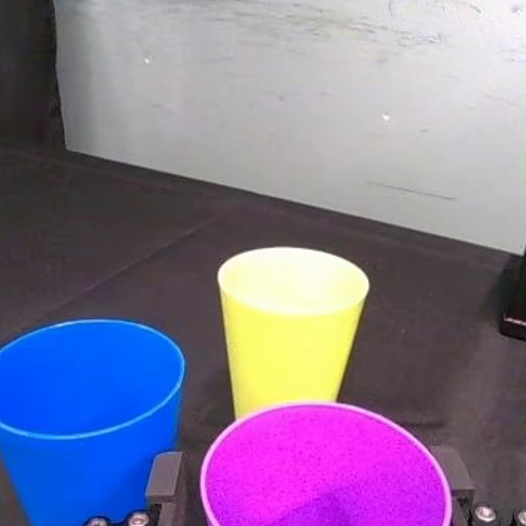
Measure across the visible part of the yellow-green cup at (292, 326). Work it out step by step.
Physical size ≈ 5.4 cm
Opposite edges: (226, 335), (358, 319)
Size in pixels = sqrt((358 - 226)^2 + (335 - 319)^2) = 133 px
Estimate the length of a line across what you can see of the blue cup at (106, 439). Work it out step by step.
Physical size ≈ 5.4 cm
Opposite edges: (12, 481), (179, 407)
Size in pixels = sqrt((179 - 12)^2 + (481 - 407)^2) = 183 px
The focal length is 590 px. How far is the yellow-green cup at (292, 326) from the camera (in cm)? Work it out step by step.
Depth = focal length * physical size / size in pixels = 590 * 5.4 / 133 = 24.0 cm
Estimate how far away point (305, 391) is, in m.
0.242
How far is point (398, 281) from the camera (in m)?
0.437
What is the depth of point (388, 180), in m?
0.787
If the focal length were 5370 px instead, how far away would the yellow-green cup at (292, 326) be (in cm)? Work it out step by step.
Depth = focal length * physical size / size in pixels = 5370 * 5.4 / 133 = 218.0 cm
